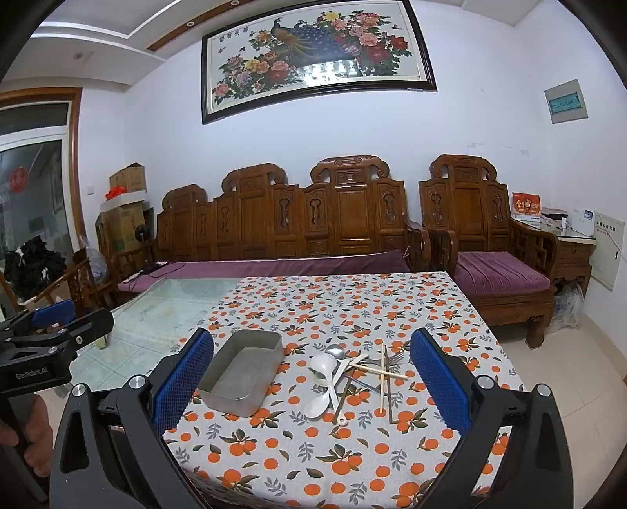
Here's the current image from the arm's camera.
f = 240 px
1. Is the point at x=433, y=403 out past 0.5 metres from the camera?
Nope.
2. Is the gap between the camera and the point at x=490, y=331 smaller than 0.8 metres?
Yep.
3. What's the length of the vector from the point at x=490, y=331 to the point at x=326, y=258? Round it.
1.1 metres.
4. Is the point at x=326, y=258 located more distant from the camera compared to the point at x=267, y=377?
Yep.
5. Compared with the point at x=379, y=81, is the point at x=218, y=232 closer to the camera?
Nope.
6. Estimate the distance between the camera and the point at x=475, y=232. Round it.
1.3 metres.
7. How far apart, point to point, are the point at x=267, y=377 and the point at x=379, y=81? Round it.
1.8 metres.
